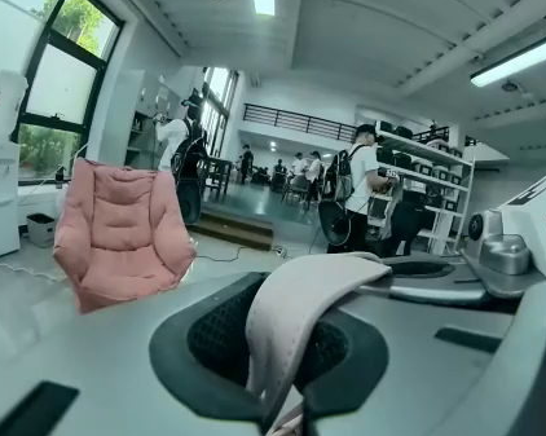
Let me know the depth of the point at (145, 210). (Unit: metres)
approximately 1.12 metres
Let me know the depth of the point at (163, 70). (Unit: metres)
approximately 2.32 metres
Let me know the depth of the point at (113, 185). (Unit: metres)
approximately 0.97 metres
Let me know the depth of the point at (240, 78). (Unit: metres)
approximately 4.07 metres
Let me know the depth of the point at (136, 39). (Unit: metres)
approximately 1.54 metres
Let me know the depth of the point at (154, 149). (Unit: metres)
approximately 2.26 metres
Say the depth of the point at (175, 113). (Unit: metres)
approximately 2.44 metres
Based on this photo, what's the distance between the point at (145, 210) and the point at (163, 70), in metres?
approximately 2.77 metres
